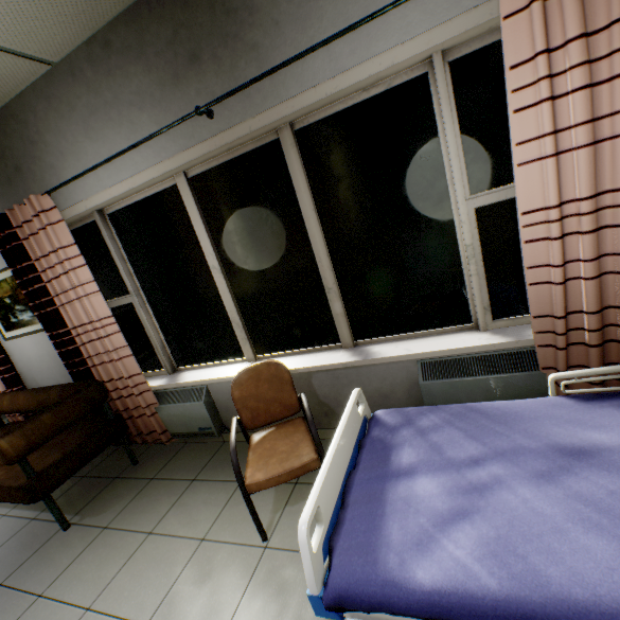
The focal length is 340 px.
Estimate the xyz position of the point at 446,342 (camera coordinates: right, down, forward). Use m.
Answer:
(0.91, 0.22, 2.24)

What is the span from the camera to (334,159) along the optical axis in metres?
2.27

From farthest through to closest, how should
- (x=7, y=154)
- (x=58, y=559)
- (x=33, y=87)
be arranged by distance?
(x=7, y=154), (x=33, y=87), (x=58, y=559)

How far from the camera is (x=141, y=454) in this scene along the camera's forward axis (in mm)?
3574

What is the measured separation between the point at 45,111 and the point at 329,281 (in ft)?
8.39

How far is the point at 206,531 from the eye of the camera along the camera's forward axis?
90.2 inches

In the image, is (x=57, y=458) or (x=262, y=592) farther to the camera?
(x=57, y=458)

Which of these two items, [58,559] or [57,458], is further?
[57,458]

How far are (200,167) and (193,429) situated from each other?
2.32 m

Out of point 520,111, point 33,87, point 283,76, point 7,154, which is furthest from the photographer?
point 7,154

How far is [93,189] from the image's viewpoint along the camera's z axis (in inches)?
110

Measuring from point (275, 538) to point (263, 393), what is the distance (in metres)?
0.90

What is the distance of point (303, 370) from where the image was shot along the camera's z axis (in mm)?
2586

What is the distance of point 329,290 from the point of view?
255 cm

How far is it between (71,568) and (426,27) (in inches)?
157

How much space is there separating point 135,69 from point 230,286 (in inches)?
62.6

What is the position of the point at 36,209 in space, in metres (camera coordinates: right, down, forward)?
(-2.28, -0.83, 2.90)

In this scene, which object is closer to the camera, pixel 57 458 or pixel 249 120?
pixel 249 120

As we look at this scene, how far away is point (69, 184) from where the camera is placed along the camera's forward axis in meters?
2.87

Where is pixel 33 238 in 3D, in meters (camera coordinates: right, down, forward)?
(-2.38, -0.61, 2.99)

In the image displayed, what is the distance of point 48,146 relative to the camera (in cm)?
281

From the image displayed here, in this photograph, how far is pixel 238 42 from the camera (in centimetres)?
206

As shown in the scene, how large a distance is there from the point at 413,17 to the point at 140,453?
423cm
